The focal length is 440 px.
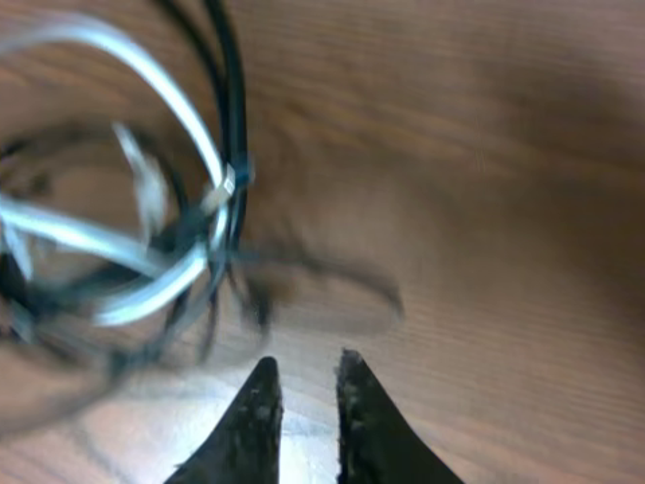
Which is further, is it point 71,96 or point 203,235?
point 71,96

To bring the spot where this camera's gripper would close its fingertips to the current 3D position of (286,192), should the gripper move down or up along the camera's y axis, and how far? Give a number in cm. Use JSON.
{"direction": "up", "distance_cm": 6.8}

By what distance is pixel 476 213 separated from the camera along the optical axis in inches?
11.25

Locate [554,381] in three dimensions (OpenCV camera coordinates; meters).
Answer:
(0.137, 0.082, 0.264)

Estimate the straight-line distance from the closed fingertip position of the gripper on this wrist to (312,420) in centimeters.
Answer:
19.0

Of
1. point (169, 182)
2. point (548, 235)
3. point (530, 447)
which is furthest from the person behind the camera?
point (169, 182)

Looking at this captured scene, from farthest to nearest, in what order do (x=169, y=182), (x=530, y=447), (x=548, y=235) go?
1. (x=169, y=182)
2. (x=548, y=235)
3. (x=530, y=447)

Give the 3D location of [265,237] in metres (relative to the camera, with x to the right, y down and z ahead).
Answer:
(-0.039, -0.003, 0.293)

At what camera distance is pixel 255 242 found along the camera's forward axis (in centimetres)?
29.2

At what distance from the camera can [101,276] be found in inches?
11.64

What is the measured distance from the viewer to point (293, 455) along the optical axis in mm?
266

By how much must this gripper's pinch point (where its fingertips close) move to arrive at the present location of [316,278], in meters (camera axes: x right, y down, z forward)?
(0.001, -0.010, 0.190)

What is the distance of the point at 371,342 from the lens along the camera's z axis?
0.276 m

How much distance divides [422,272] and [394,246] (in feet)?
0.078

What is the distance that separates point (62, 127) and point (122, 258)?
11.7 cm

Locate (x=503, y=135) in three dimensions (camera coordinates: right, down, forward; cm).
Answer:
(11.9, -7.1, 29.4)

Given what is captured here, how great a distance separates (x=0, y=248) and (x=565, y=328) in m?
0.386

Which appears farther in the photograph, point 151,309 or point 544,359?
point 151,309

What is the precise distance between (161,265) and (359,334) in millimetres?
141

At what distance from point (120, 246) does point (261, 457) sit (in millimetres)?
275

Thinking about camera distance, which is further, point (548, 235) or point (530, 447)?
point (548, 235)

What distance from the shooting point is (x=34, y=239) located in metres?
0.304

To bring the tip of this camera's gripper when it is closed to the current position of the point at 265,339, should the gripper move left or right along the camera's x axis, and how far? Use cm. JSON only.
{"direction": "left", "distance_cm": 3.2}

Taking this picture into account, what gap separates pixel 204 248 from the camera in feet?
0.963

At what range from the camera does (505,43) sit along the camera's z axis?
30.6 cm

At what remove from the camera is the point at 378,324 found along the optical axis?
277 mm

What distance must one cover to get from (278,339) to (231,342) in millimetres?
31
